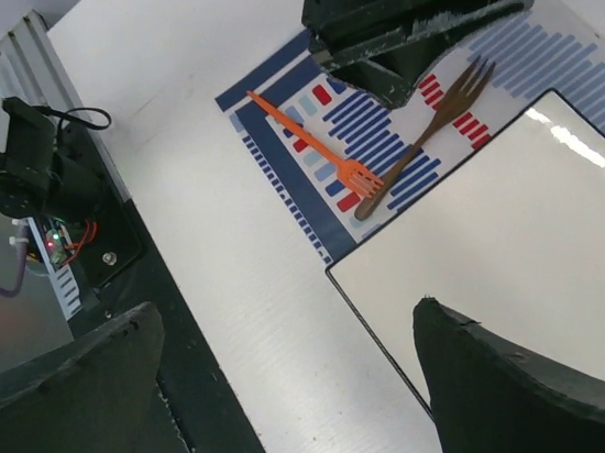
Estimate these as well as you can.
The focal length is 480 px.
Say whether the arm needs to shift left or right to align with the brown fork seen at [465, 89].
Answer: right
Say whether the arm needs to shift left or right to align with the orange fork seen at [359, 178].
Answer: right
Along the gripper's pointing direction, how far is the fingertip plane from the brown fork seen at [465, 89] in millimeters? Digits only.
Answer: 269
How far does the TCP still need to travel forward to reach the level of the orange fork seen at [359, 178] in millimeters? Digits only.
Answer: 225
